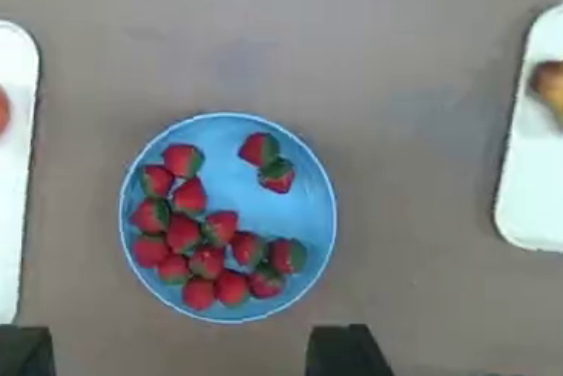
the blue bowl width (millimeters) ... 198
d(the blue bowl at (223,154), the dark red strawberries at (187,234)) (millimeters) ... 80
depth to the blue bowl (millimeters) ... 551
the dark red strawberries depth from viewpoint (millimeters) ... 539
